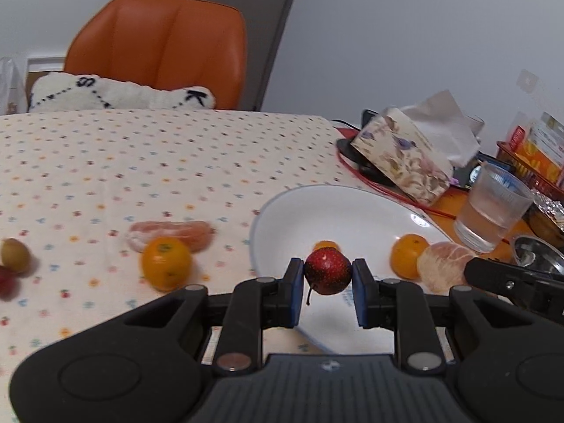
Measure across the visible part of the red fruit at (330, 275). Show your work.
Actual size ≈ 2.3 cm
Edges: (318, 249), (338, 292)
Size in pixels = √((338 − 318)² + (292 − 249)²) = 47 px
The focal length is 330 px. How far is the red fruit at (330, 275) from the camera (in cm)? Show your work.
Depth = focal length × actual size ÷ size in pixels = 330 × 2.3 ÷ 47 = 16.1 cm
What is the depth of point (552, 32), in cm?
63.3
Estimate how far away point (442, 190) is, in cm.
42.1
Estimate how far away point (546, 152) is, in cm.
65.0
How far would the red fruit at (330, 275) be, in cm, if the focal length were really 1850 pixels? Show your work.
Depth = focal length × actual size ÷ size in pixels = 1850 × 2.3 ÷ 47 = 90.5 cm
